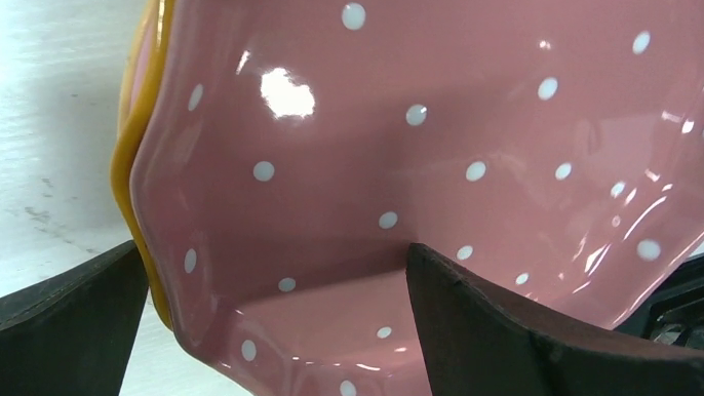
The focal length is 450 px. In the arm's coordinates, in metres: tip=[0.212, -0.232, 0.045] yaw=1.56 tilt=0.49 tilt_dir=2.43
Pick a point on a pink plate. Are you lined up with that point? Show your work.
Pink plate: at (463, 101)
Where the gripper would land: (277, 249)
Error right in the image ≈ 0.054 m
Error up in the image ≈ 0.049 m
Image right, in the arm's axes = (cos(yaw), sin(yaw)) = (cos(1.56), sin(1.56)) = (0.011, 1.000)
Image up, in the arm's axes = (-sin(yaw), cos(yaw)) = (-1.000, 0.011)
Move = error right × image right + error up × image up = 0.054 × (0.011, 1.000) + 0.049 × (-1.000, 0.011) = (-0.048, 0.055) m
New position = tip + move = (0.212, -0.232) + (-0.048, 0.055) = (0.164, -0.177) m
Distance to move = √((-0.048)² + 0.055²) = 0.073 m
Lined up (within 0.02 m)? 0.073 ≥ 0.02, so no
